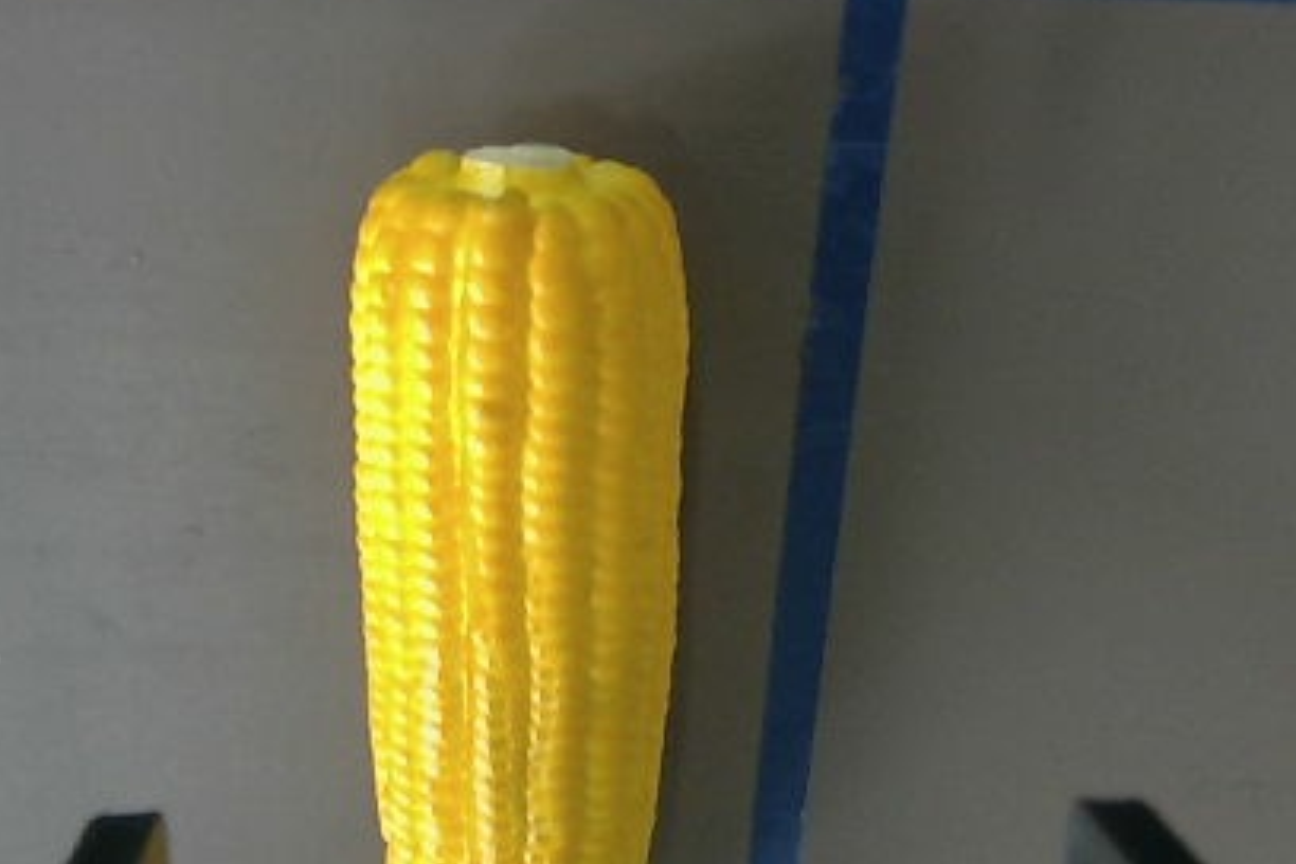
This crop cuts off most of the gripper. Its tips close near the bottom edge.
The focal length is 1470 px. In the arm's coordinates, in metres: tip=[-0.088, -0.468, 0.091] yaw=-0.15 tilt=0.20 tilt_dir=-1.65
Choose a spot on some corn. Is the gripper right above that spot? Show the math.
Corn: at (522, 300)
Spot straight below the gripper: (571, 601)
Gap right in the picture ≈ -0.007 m
Gap up in the picture ≈ 0.044 m
Picture right, in the arm's axes = (cos(yaw), sin(yaw)) = (cos(-0.15), sin(-0.15)) = (0.989, -0.149)
Picture up, in the arm's axes = (-sin(yaw), cos(yaw)) = (0.149, 0.989)
Move = gap right * picture right + gap up * picture up = -0.007 * (0.989, -0.149) + 0.044 * (0.149, 0.989) = (0.000, 0.045) m
New position = tip + move = (-0.088, -0.468) + (0.000, 0.045) = (-0.088, -0.423) m
Distance to move = sqrt(0.000^2 + 0.045^2) = 0.045 m
Lined up (within 0.02 m)? 0.045 >= 0.02, so no
